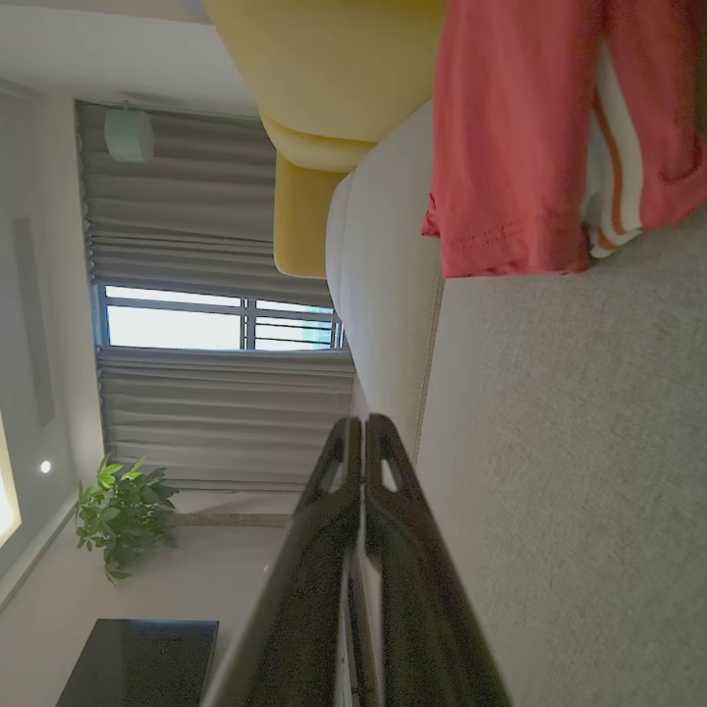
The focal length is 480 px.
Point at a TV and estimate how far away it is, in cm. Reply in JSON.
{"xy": [145, 659], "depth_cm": 258.1}
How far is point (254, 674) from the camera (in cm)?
5.3
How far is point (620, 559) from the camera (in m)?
0.163
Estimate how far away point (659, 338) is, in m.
0.153
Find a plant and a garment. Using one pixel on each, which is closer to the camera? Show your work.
Plant: at (124, 507), depth: about 326.6 cm
Garment: at (565, 72), depth: about 14.4 cm
Compare the depths: 14.4 < 326.6
Closer to the camera: garment
